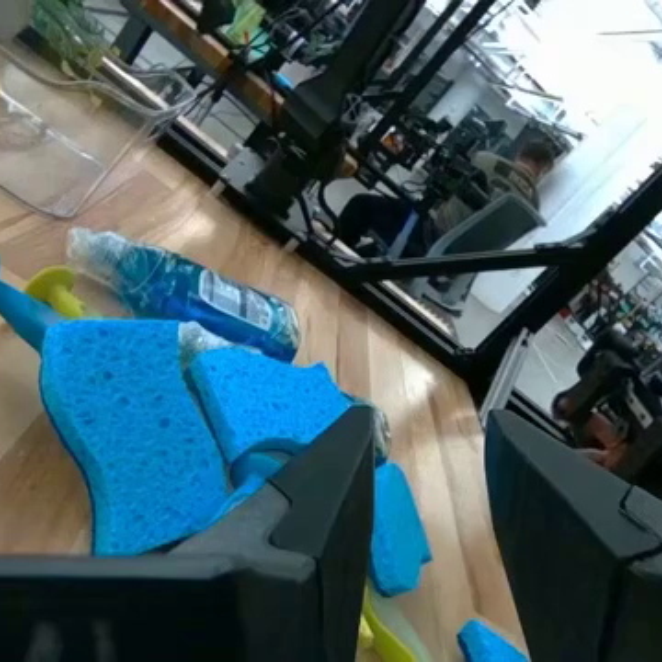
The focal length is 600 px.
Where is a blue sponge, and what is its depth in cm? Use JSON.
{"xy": [122, 412], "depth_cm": 26.0}
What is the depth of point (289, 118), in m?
0.693
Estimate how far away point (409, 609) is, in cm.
39.0
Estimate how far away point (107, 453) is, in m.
0.248
